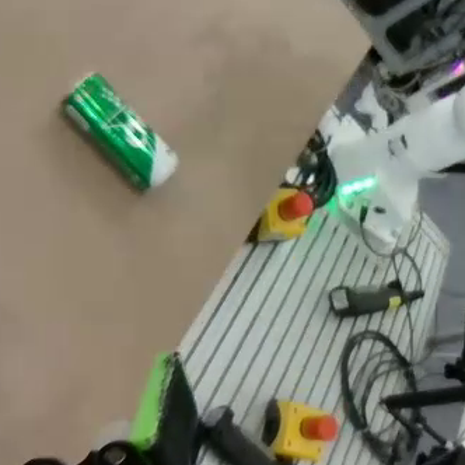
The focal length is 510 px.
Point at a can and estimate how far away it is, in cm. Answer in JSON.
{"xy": [94, 108], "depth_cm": 47.3}
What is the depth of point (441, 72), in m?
2.750
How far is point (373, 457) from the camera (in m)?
0.807
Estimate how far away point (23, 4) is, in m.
0.491
